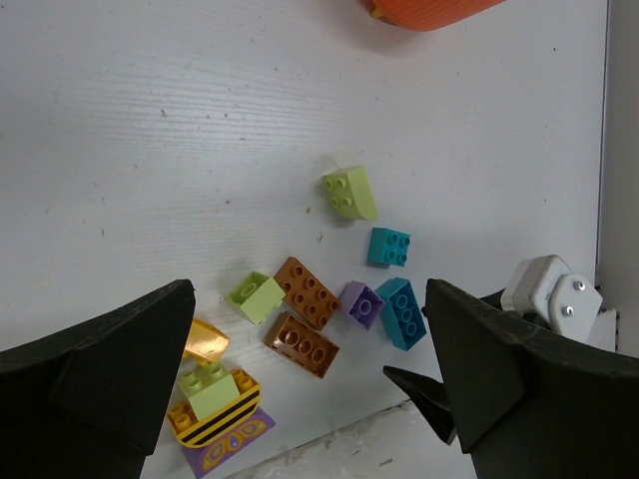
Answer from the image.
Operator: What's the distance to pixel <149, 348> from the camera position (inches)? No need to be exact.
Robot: 5
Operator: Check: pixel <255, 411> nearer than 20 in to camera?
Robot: yes
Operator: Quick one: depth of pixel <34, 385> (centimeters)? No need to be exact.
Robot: 7
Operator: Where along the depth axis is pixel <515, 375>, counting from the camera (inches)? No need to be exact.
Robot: 3
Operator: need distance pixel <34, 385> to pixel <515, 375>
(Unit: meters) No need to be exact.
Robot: 0.09
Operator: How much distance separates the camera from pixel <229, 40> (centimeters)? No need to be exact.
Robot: 28
